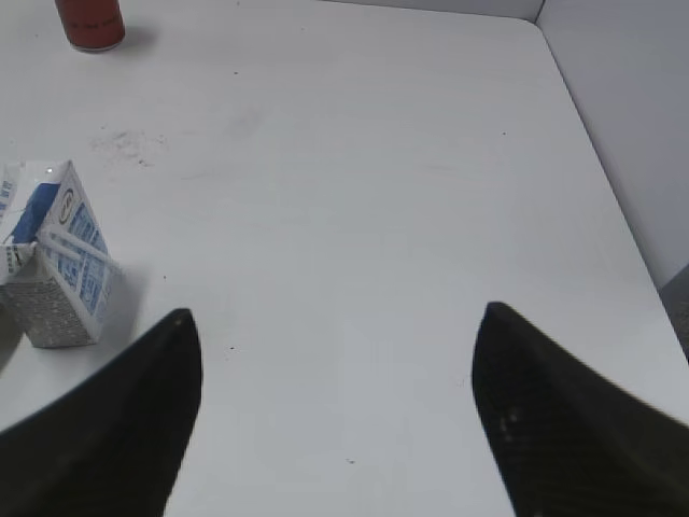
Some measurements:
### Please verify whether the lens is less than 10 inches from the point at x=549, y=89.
No.

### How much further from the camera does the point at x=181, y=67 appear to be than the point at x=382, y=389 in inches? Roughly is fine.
It's 8 inches deeper.

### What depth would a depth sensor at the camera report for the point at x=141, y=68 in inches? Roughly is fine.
The camera is 22 inches from the point at x=141, y=68.

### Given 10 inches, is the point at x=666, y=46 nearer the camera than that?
No.

